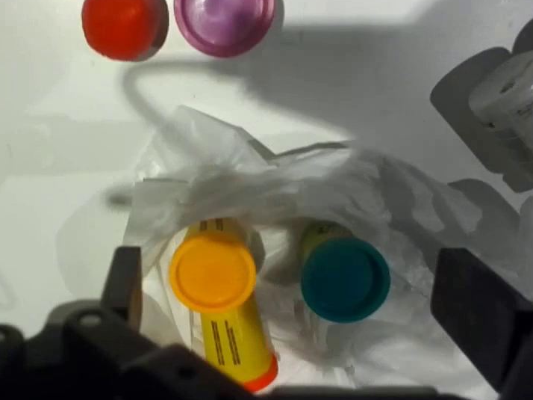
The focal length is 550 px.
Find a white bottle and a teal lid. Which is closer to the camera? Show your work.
White bottle: pixel (531, 106), depth ≈ 28.5 cm
Teal lid: pixel (345, 272), depth ≈ 31.6 cm
Comparison: 28.5 < 31.6
Closer: white bottle
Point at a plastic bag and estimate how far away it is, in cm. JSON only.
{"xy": [209, 175], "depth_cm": 33.0}
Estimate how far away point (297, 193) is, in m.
0.322
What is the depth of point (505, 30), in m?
0.317
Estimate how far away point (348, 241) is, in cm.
31.1
